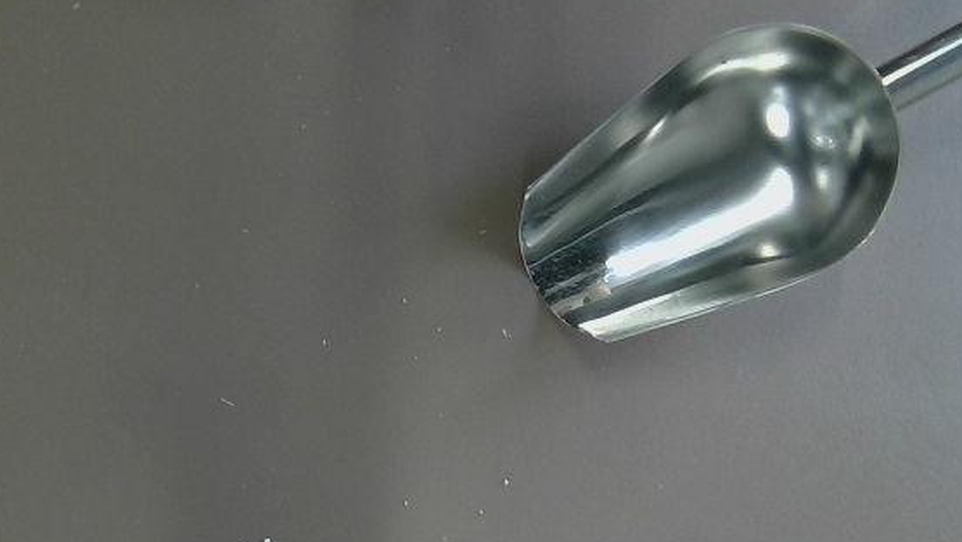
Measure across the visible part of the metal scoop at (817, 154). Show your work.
True span ~ 9.2 cm
Edges: (742, 30), (867, 236)
Apparent span = sqrt((867 - 742)**2 + (236 - 30)**2) = 241 px
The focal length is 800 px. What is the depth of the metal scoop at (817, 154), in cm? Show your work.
Distance = focal length * true span / apparent span = 800 * 9.2 / 241 = 30.5 cm
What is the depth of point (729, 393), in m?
0.343
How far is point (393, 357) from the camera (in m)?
0.337
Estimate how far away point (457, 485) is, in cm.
33.8
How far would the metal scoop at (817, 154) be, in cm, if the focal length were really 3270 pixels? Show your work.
Distance = focal length * true span / apparent span = 3270 * 9.2 / 241 = 124.8 cm
